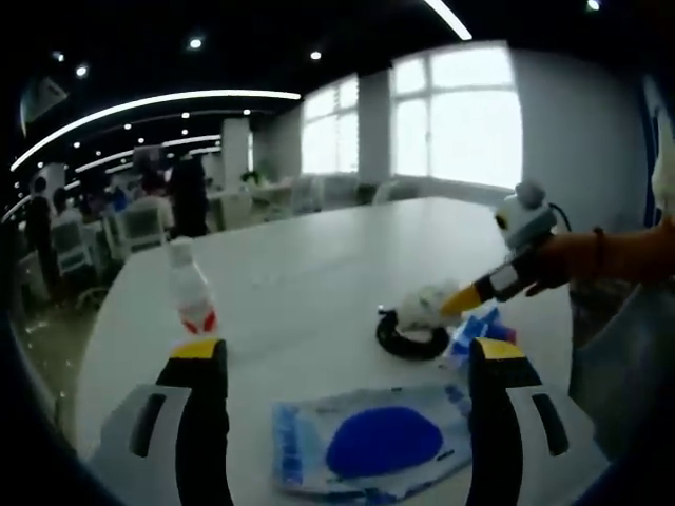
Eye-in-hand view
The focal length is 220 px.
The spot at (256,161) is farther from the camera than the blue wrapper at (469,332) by 4.98 meters.
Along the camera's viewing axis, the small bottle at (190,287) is 0.21 meters out.
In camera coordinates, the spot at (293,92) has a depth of 3.63 meters.
